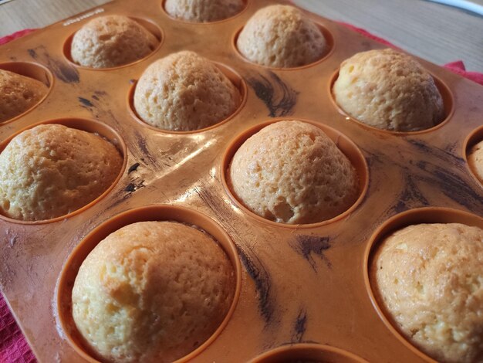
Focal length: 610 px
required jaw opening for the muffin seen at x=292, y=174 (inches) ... 2
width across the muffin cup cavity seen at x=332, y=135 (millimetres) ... 72
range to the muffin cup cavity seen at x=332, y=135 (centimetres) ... 31
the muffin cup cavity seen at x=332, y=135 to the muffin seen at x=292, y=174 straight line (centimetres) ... 5
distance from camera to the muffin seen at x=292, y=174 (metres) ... 0.27
